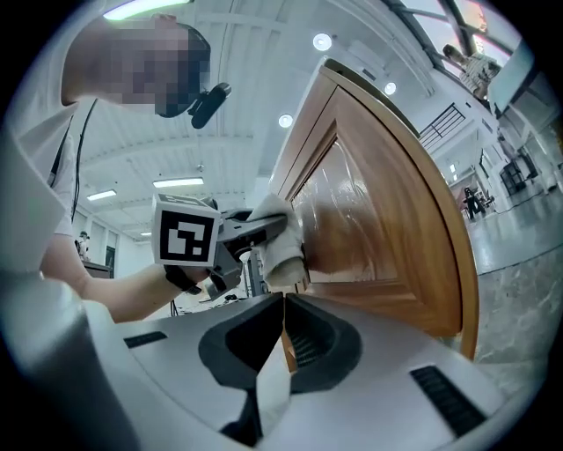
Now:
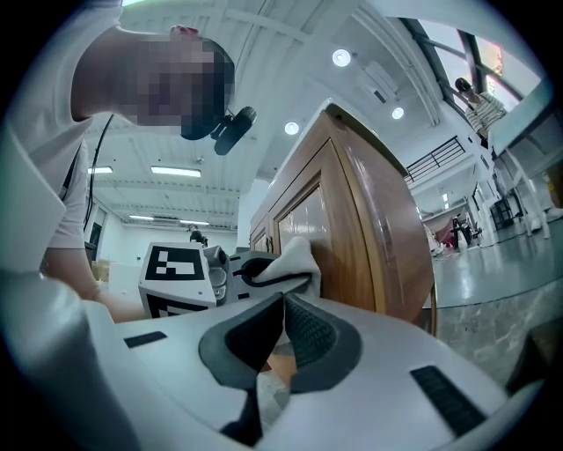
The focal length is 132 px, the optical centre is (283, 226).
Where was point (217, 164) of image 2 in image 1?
[218, 168]
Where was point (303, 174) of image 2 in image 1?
[312, 137]
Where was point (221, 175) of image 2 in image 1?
[223, 179]
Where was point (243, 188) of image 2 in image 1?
[247, 189]
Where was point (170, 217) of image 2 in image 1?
hidden
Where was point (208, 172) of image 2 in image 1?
[211, 177]
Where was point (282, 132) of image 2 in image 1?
[277, 126]
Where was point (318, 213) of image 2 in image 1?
[343, 170]
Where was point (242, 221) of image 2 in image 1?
hidden
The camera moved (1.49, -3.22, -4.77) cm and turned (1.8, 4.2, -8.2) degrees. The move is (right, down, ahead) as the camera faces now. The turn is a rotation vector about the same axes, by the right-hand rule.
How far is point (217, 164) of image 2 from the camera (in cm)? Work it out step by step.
Match in image 1: (218, 168)
Lens distortion: too large to triangulate
Depth ~ 299.0 cm
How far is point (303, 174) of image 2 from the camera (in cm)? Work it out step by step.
Match in image 1: (312, 137)
Lens distortion: too large to triangulate
Depth ~ 23.9 cm
